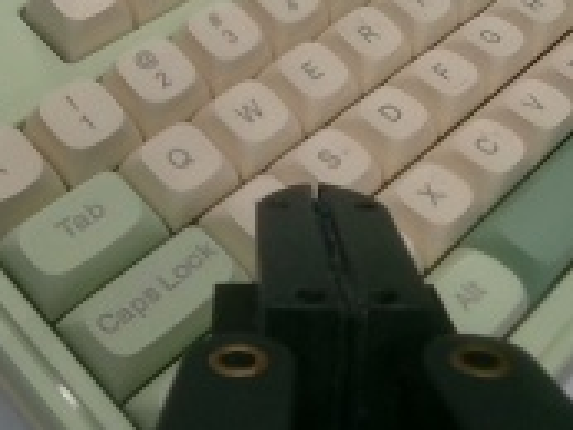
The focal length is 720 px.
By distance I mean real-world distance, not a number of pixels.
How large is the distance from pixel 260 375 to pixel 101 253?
0.217ft

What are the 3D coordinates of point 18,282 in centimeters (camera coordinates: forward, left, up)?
(12.6, 4.8, -1.2)

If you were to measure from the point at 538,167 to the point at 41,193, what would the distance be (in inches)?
4.19

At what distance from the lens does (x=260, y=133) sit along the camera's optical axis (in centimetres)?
14.7

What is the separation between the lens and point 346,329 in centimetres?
7.7

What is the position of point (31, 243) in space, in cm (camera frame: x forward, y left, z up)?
(12.4, 4.5, -0.5)

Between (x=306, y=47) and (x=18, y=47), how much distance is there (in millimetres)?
63

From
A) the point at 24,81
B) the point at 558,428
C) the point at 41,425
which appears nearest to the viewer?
the point at 558,428

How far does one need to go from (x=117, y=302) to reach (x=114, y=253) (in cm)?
1.0

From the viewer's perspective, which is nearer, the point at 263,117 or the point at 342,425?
the point at 342,425

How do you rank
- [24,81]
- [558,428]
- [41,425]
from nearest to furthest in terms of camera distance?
1. [558,428]
2. [41,425]
3. [24,81]

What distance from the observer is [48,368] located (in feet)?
0.39

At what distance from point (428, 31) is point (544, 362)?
3.20 inches

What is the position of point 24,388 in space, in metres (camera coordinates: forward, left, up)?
(0.124, 0.046, -0.031)

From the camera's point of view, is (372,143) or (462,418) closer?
(462,418)

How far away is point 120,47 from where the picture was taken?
0.16 metres

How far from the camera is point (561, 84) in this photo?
17.0cm

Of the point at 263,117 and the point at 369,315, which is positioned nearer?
the point at 369,315

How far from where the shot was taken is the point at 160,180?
0.446 ft

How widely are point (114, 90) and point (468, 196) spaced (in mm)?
75

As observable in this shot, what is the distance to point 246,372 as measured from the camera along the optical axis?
69 mm

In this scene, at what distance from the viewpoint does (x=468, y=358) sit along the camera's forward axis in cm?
7.2

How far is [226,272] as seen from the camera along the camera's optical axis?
128mm
